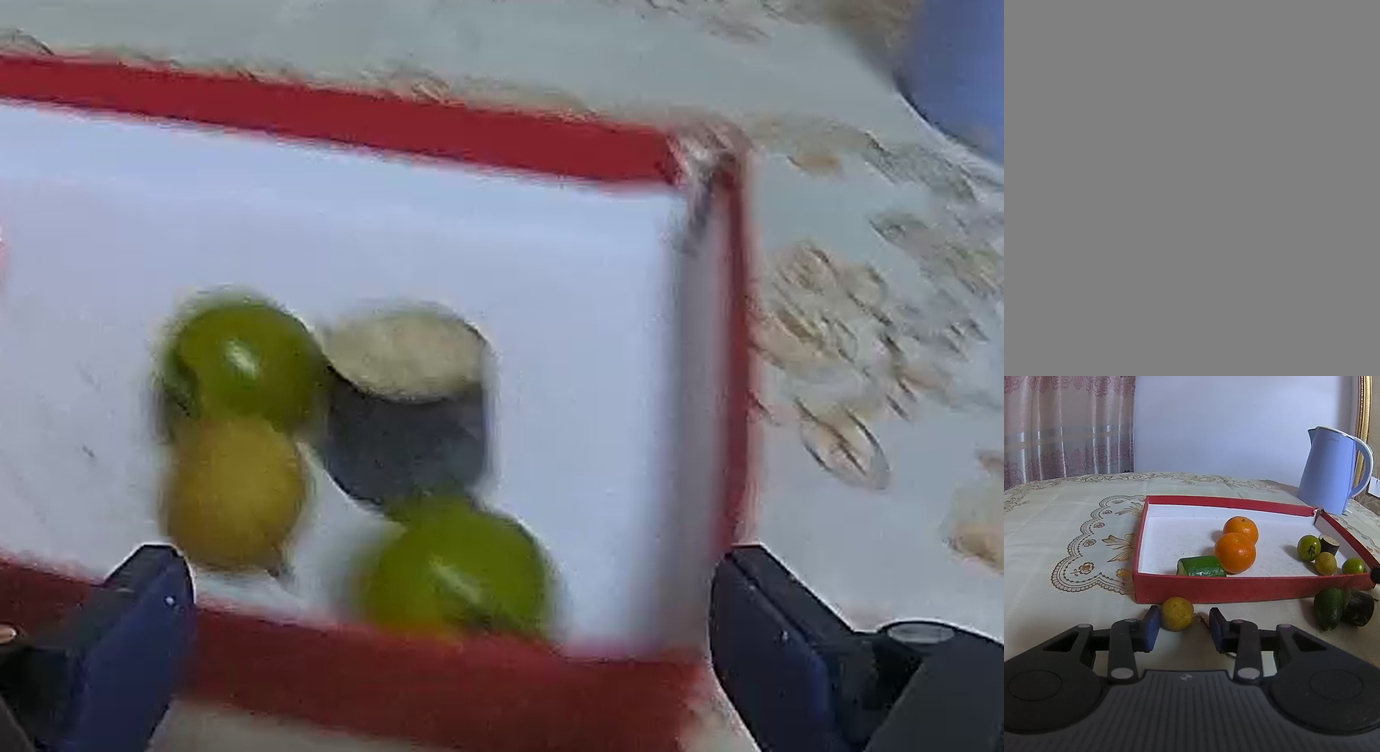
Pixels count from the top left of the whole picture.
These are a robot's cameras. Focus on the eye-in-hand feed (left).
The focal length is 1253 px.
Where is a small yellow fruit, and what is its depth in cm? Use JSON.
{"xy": [236, 490], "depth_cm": 22.0}
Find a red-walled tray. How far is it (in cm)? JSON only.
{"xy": [433, 674], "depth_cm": 18.2}
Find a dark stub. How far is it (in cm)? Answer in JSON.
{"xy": [411, 398], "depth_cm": 23.4}
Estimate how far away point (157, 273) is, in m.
0.321
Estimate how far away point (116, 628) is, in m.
0.103
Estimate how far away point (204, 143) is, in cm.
35.6
